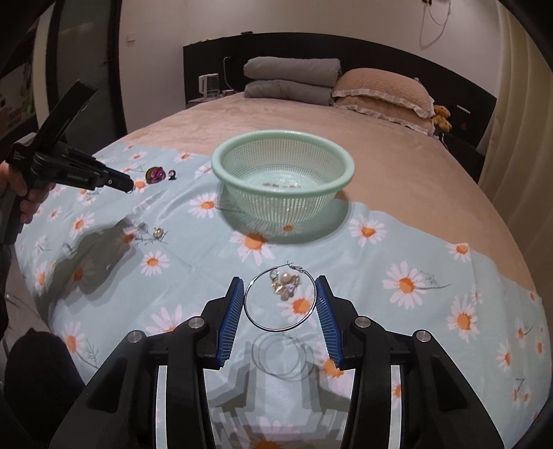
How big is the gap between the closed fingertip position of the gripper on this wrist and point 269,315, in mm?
83

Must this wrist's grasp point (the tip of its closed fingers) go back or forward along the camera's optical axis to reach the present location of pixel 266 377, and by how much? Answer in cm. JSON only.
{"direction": "forward", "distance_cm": 1.9}

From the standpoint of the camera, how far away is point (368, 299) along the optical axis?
209mm

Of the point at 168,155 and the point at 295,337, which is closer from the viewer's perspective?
the point at 295,337

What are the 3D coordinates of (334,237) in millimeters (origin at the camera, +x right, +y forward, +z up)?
(78, 277, -10)

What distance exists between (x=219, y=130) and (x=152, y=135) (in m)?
0.269

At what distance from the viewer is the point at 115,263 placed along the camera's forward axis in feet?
0.713

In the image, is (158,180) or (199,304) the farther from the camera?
(158,180)

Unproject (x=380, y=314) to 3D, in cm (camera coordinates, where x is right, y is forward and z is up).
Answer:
(11.2, 19.5, -9.1)

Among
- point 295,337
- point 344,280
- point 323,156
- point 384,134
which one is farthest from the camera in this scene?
point 384,134

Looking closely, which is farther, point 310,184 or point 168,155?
point 168,155

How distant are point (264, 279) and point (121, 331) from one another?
17.1 centimetres

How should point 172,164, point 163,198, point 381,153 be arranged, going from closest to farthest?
point 163,198
point 172,164
point 381,153

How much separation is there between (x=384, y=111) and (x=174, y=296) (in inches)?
55.64

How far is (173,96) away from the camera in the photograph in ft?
5.816

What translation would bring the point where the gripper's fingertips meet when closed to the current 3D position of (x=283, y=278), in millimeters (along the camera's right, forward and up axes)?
(7, 103, -18)

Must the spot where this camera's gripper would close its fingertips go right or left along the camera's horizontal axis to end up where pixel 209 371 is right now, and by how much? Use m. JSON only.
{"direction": "left", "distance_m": 0.058}

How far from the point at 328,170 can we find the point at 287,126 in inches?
15.56

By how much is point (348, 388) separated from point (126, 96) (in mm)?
2221

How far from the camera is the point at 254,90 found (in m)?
1.210

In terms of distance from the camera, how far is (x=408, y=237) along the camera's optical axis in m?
0.272

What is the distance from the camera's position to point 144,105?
1496mm

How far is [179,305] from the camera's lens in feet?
0.627

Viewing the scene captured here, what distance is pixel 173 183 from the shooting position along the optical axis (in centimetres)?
34.7

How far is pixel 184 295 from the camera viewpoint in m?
0.201

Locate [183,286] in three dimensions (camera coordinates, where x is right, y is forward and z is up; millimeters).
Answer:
(-100, 210, -61)

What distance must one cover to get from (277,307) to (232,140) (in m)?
0.274
